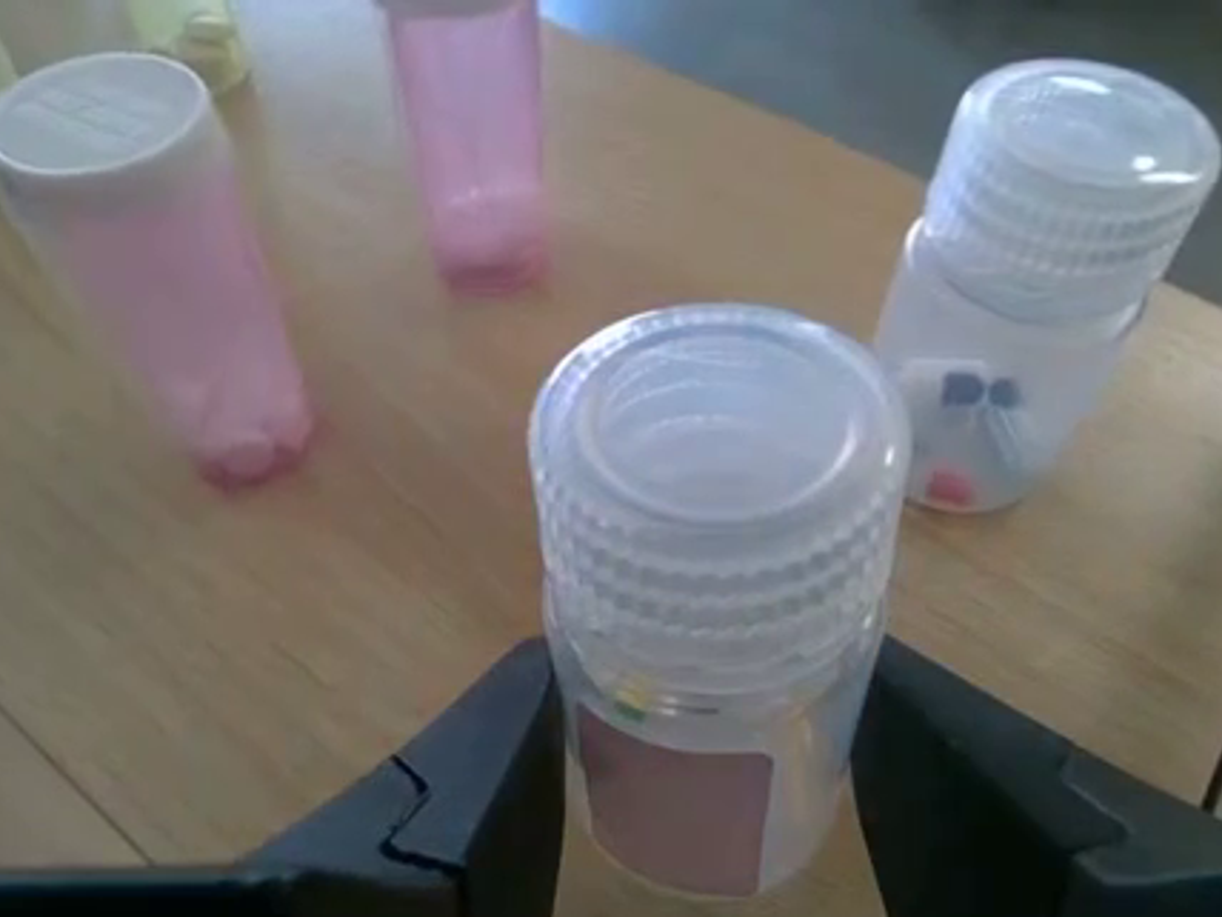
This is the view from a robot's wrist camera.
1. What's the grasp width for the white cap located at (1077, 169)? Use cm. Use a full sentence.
The physical width of the white cap located at (1077, 169) comes out to 3.2 cm.
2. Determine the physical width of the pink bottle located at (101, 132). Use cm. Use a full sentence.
The physical width of the pink bottle located at (101, 132) comes out to 2.4 cm.
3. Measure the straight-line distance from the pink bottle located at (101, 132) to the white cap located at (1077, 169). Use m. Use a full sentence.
The actual distance between the pink bottle located at (101, 132) and the white cap located at (1077, 169) is close to 0.120 m.
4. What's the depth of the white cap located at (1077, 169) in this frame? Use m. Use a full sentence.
From the lens, the white cap located at (1077, 169) is about 0.116 m away.
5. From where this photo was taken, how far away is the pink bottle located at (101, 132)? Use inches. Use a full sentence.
The pink bottle located at (101, 132) sits 4.3 in from the camera.
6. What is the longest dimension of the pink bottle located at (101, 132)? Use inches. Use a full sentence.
Physically, the pink bottle located at (101, 132) is about 2.6 in in length.
